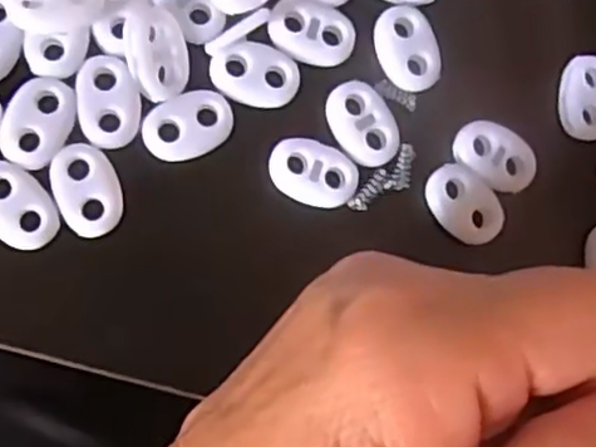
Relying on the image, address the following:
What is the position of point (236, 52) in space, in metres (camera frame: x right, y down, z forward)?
(-0.015, -0.043, 0.204)

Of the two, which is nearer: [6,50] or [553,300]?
[553,300]

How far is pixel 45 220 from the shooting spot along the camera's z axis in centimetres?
19.2

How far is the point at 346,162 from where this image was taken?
8.21 inches

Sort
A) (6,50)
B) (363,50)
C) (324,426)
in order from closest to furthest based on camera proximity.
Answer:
(324,426), (6,50), (363,50)

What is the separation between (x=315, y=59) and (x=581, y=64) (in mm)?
73

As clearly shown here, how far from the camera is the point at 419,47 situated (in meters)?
0.214

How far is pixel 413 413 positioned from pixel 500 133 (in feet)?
0.345

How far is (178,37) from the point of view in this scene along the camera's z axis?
199 millimetres

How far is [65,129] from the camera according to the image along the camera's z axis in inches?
7.73

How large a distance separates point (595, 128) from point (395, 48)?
0.193 feet

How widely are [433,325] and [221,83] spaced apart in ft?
0.313

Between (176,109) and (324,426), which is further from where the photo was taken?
(176,109)

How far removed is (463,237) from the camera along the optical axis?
0.215 m

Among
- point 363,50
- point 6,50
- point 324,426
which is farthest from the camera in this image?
point 363,50

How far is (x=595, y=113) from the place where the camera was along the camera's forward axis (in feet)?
0.733

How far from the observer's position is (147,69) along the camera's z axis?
0.640 feet

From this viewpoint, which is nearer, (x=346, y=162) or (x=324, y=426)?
(x=324, y=426)

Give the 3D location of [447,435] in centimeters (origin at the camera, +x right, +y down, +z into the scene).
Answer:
(2.4, 3.5, 13.5)

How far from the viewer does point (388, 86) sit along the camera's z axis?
0.704 ft

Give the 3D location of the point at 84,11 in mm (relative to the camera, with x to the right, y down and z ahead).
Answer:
(-50, -50, 192)

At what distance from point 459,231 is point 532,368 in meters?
0.077
